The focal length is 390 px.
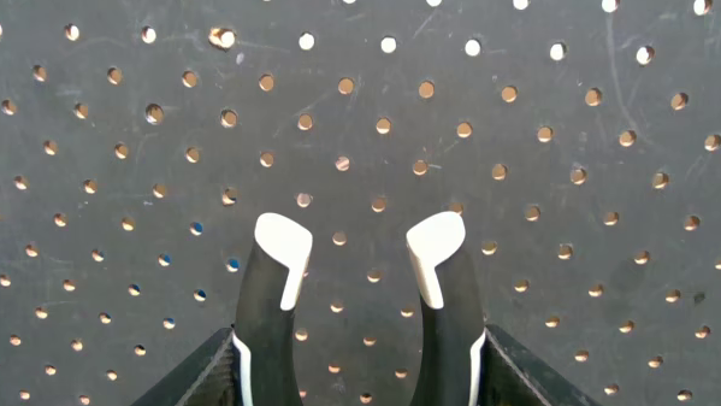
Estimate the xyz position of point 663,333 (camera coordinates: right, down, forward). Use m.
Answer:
(0.109, 0.047, 0.141)

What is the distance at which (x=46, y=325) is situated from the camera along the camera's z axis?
0.496 ft

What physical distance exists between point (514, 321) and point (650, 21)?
0.105 meters

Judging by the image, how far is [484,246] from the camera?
0.453 feet

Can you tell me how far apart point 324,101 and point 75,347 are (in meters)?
0.141

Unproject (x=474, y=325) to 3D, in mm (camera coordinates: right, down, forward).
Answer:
(24, 26, 83)

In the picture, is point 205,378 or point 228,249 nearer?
point 205,378

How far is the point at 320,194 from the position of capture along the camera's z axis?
13.5cm

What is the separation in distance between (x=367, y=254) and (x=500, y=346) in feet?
0.213

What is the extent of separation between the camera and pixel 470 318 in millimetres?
82

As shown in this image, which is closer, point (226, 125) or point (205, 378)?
point (205, 378)

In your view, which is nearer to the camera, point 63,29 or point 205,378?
point 205,378

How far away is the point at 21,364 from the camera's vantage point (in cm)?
15.6

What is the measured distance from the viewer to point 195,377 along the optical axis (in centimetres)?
7.2

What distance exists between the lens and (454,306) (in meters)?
0.081

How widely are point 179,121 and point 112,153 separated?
1.11 inches

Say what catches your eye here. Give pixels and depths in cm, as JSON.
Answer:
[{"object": "pegboard", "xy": [538, 87], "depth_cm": 12.5}]

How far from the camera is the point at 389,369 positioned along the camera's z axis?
14.9 centimetres
